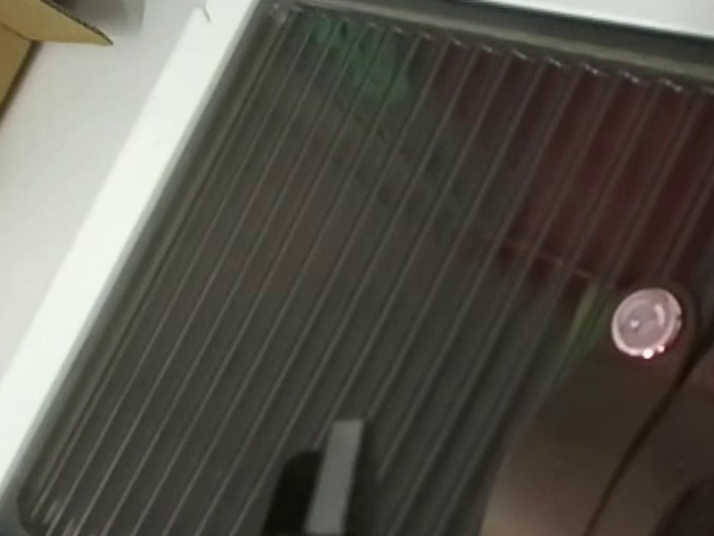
1. farther from camera: pixel [224, 458] or pixel [336, 471]?
pixel [224, 458]
2. From this vantage point, how far off is pixel [713, 76]?
20.3cm
3. Find the depth of pixel [80, 412].
30.0cm
4. How far are pixel [224, 458] and pixel [336, 471] from each other?
12.5cm
5. Range to pixel [50, 464]?
29.9cm
6. How far into the scene is pixel [444, 438], counting from the camera?
21.4cm
7. If I'm looking through this camera, how far away is pixel [77, 374]?
30.8cm
